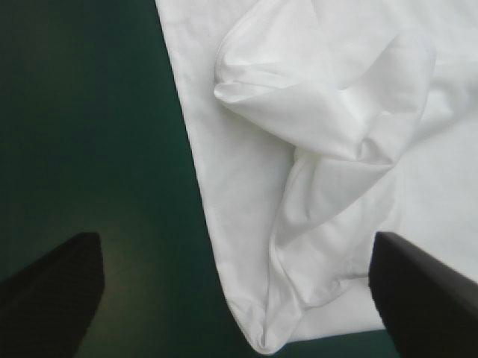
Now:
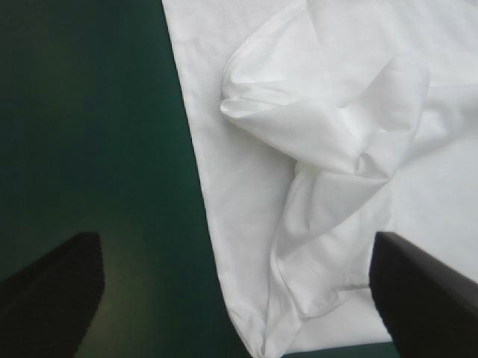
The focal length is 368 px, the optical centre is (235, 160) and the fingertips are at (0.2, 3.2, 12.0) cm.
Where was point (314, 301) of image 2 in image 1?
[316, 290]
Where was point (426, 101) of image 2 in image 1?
[432, 81]
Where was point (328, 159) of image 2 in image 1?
[329, 144]
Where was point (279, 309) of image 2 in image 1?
[280, 299]
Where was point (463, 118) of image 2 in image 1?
[470, 98]
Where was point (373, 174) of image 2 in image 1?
[377, 160]
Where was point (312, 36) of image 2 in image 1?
[310, 14]
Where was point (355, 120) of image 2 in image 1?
[356, 102]
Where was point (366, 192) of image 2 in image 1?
[369, 179]
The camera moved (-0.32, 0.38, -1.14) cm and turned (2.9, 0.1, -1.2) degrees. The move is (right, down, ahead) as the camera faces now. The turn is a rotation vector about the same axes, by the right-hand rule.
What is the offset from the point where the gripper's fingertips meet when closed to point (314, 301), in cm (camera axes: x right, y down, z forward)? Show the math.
In image 1: (316, 290)
Lens distortion: small
With the camera's turn undone = (316, 290) rotated by (-2.9, -0.1, 1.2) degrees = (314, 313)
Parallax in y = 313 − 301 = 12 px
Pixels from centre = 313 − 160 = 153 px
Depth = (focal length × move down − pixels from centre × move ahead) / parallax = (368 × 0.38 − 153 × (-1.14)) / 12 = (139.84 − (-174.42)) / 12 = 314.26 / 12 = 26.2 cm
Right of the camera = (x − centre x) × depth / focal length = (314 − 235) × 26.2 / 368 = 5.6 cm
Down from the camera = (y − centre y) × depth / focal length = (301 − 160) × 26.2 / 368 = 10.0 cm
From the fingertips = (right, down, depth) − fingertips = (5.6, 10.0, 26.2) − (0.2, 3.2, 12.0) = (5.4, 6.8, 14.2) cm
Is that point where the fingertips would close? no
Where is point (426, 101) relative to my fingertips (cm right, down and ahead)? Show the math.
In image 1: (432, 81)
Lens distortion: small
With the camera's turn undone = (432, 81) rotated by (-2.9, -0.1, 1.2) degrees = (431, 104)
Parallax in x = 431 − 426 = 5 px, too small to triangulate
Depth by eye ≈ 26.9 cm
Right of the camera ≈ 13.8 cm
Down from the camera ≈ -4.3 cm
From the fingertips = (right, down, depth) − fingertips = (13.8, -4.3, 26.9) − (0.2, 3.2, 12.0) = (13.6, -7.5, 14.9) cm
Is that point where the fingertips would close? no
